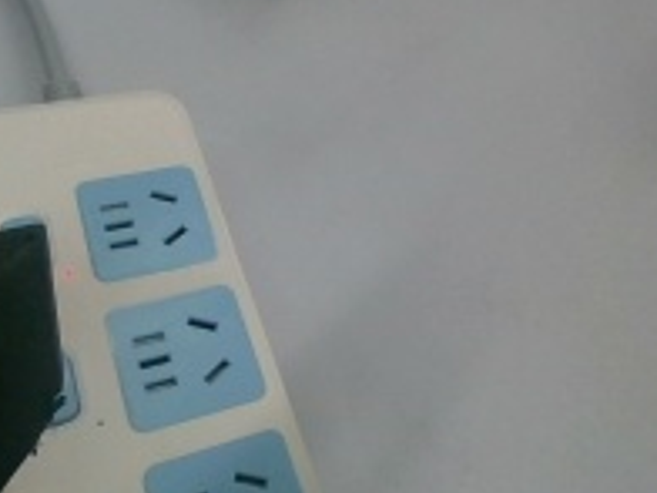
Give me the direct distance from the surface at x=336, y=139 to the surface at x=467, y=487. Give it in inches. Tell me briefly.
~5.2 in
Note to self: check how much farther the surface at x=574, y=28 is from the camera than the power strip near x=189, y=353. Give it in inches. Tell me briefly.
Estimated 6.1 in.
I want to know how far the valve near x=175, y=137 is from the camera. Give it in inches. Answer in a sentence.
I can't spot any valve.
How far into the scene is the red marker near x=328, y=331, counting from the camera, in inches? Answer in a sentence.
The camera can't see the red marker from here.
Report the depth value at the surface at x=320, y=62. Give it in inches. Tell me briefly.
Estimated at 11.6 in.
